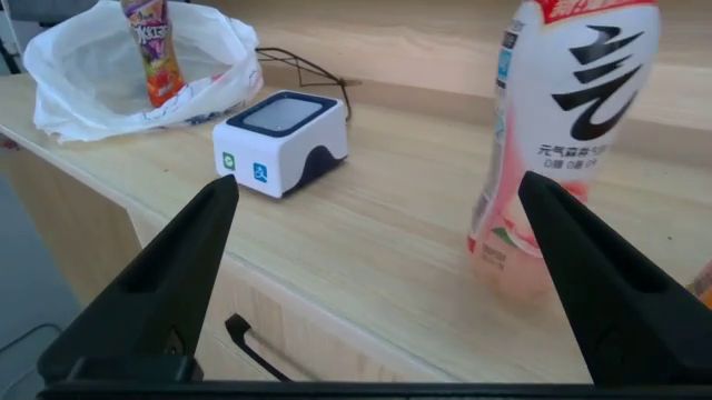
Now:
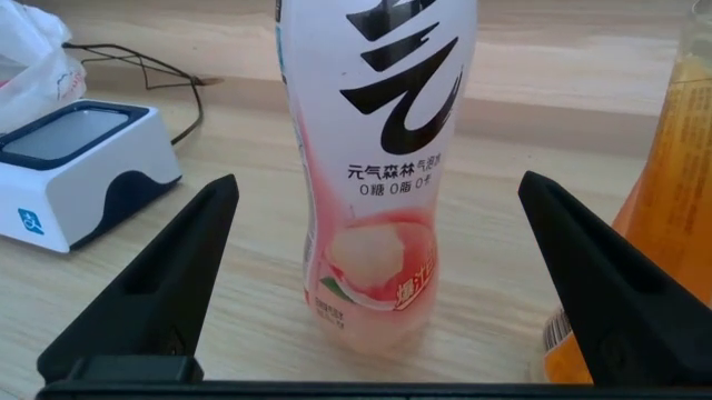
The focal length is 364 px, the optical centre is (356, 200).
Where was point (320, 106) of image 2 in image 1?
[533, 103]
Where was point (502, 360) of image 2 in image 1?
hidden
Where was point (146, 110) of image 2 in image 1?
[334, 101]
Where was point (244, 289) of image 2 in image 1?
[407, 241]
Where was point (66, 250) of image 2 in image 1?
[279, 196]
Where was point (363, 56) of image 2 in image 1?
[574, 73]
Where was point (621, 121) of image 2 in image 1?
out of view
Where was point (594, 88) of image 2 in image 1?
out of view
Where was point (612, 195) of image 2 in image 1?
out of view
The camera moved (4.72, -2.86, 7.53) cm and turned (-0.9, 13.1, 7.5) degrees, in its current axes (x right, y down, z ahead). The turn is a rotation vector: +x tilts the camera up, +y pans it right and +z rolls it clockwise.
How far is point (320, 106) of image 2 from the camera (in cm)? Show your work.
Same point in image 1: (533, 103)
Lens distortion: small
With the camera's turn undone = (533, 103) rotated by (0.9, -13.1, -7.5) degrees = (427, 89)
Shift in x = 427 − 320 = 107 px
Pixels from centre = 427 − 356 = 71 px
Depth = (focal length × move right − pixels from centre × move ahead) ÷ shift = (364 × 4.72 − 71 × 7.53) ÷ 107 = (1718.08 − 534.63) ÷ 107 = 1183.45 ÷ 107 = 11.1 cm
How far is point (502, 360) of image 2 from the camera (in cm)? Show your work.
Same point in image 1: hidden, so can't triangulate
Estimated depth ≈ 18.3 cm
